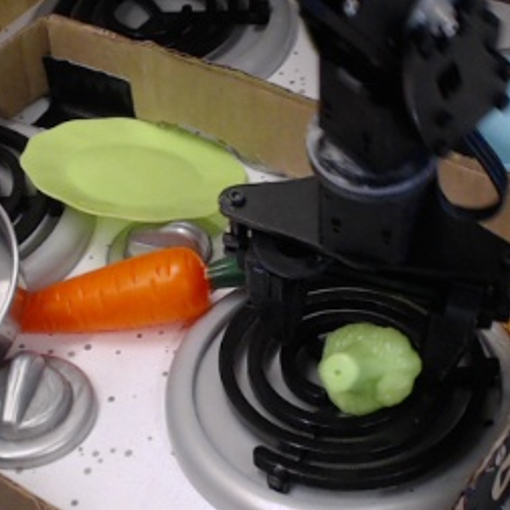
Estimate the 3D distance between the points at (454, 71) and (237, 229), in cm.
11.9
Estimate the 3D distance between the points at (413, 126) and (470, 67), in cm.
2.1
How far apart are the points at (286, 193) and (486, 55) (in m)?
0.102
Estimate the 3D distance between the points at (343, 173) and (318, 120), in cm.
2.1
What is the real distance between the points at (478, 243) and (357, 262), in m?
0.039
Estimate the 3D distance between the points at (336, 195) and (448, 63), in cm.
6.9
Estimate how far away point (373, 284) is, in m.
0.418
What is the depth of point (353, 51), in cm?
33.4
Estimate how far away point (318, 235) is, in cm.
39.9
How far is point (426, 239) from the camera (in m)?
0.395
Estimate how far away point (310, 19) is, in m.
0.334
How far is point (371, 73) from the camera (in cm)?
32.9
